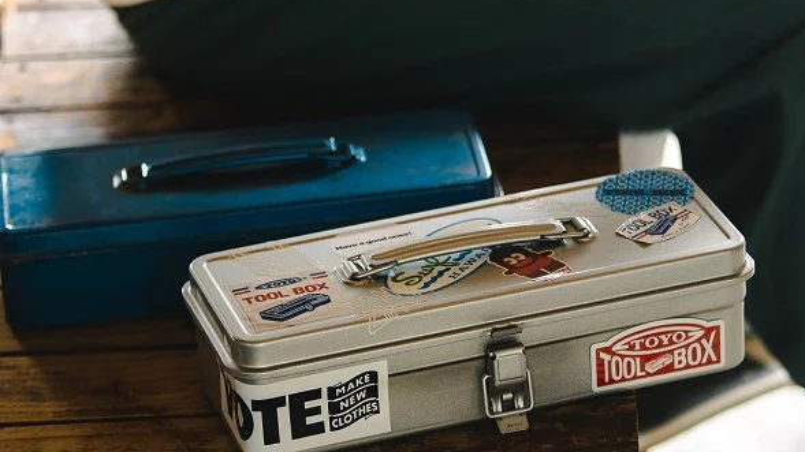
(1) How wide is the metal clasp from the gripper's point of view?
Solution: 0.03 m.
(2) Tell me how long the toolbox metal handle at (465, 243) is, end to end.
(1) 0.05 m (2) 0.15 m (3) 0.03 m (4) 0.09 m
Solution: (2) 0.15 m
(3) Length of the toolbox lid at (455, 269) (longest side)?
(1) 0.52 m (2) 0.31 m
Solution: (2) 0.31 m
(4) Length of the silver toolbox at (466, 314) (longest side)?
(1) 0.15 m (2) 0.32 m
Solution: (2) 0.32 m
